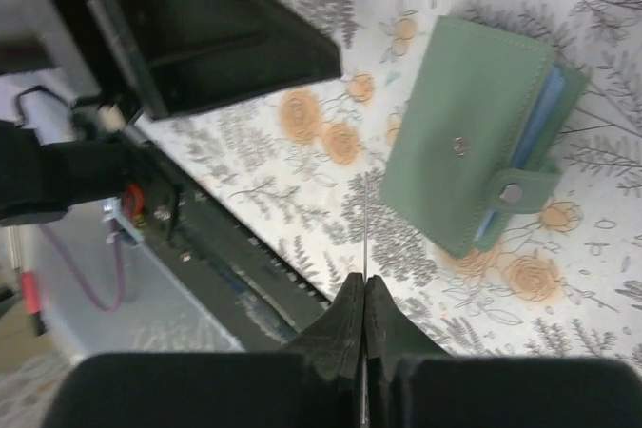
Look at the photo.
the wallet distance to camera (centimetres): 20.0
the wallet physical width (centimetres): 8.4
